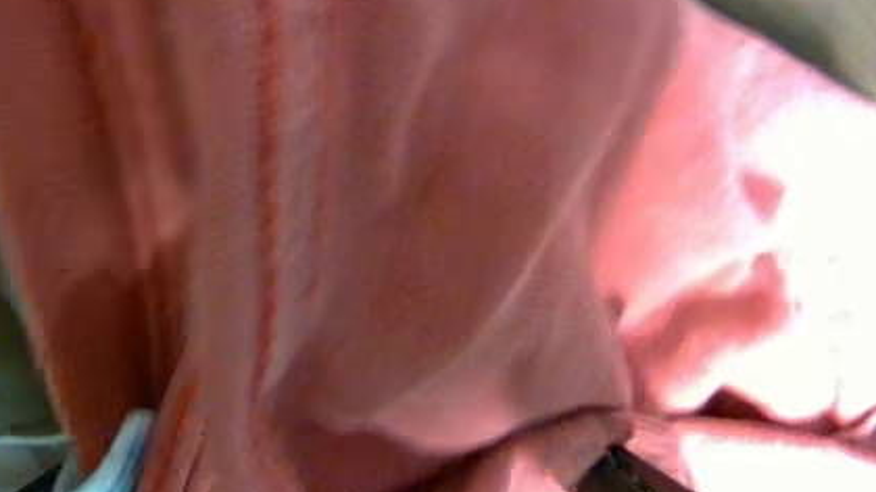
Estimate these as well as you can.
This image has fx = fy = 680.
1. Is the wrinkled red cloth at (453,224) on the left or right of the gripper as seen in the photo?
That's right.
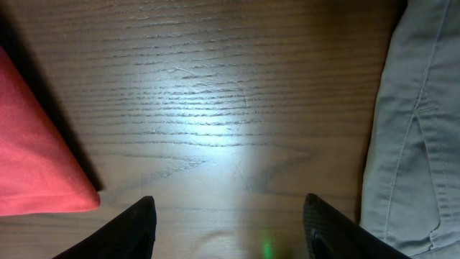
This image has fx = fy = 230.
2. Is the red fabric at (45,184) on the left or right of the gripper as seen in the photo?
That's left.
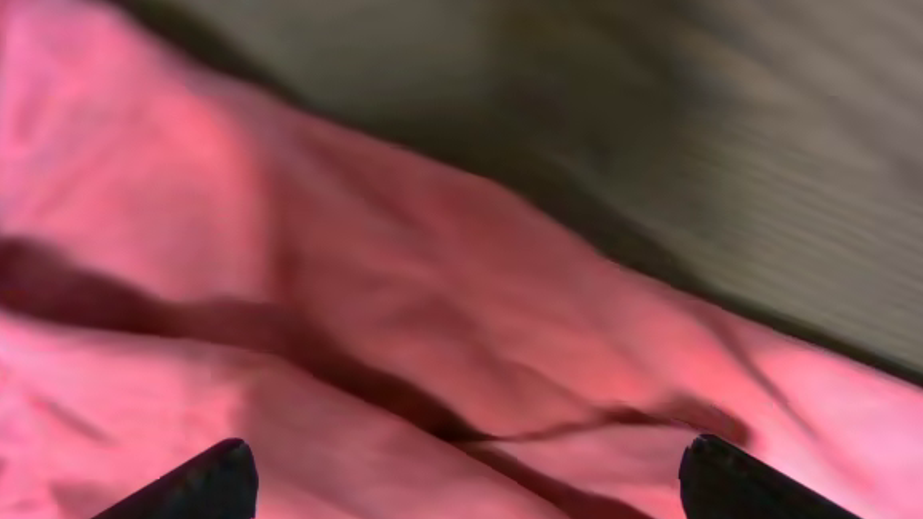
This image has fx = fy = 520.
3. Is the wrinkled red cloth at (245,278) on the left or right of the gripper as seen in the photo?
That's left.
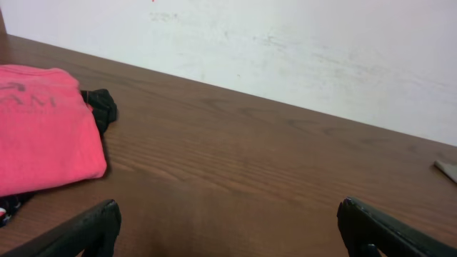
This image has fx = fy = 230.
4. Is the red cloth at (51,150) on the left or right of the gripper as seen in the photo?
That's left.
